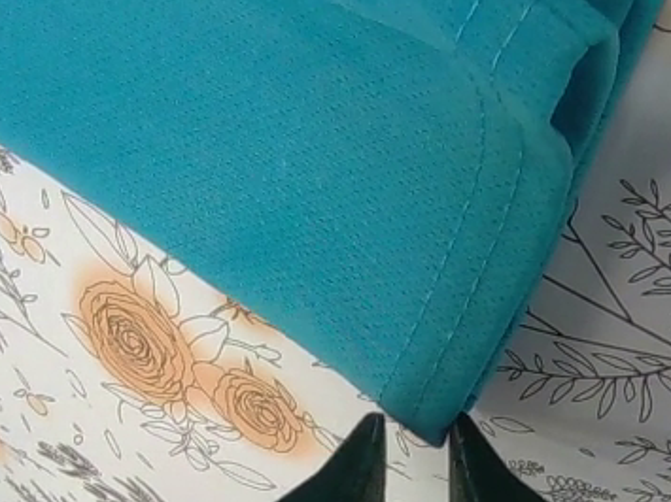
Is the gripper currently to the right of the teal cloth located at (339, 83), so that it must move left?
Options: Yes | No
Yes
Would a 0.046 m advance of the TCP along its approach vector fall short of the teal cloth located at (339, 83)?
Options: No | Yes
No
